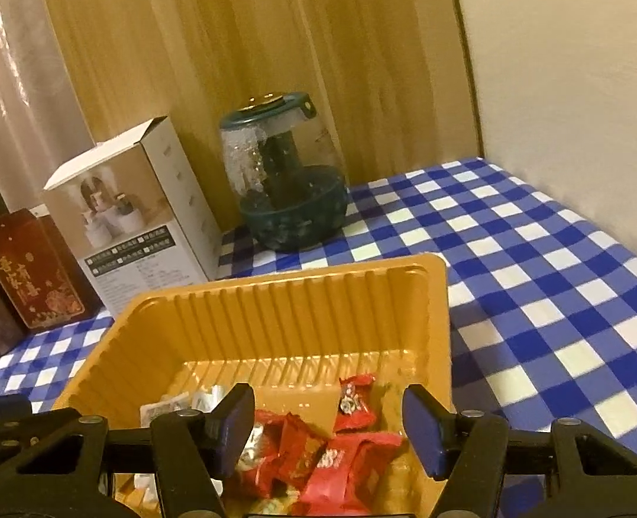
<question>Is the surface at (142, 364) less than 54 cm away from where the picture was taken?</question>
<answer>Yes.</answer>
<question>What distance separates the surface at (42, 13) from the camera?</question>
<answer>108.0 cm.</answer>
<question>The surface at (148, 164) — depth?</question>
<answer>41.0 cm.</answer>
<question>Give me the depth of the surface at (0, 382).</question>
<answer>43.9 cm.</answer>
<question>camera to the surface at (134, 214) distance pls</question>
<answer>43.1 cm.</answer>
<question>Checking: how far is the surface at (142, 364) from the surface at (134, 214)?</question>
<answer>16.2 cm.</answer>
